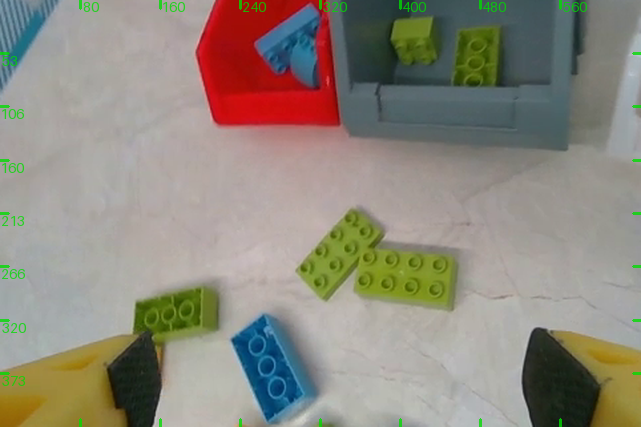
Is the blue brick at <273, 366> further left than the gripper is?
yes

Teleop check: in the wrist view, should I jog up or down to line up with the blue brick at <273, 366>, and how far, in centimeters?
Should be 20.9 cm down.

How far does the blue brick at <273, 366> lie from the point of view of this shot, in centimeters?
35.5 cm or so.

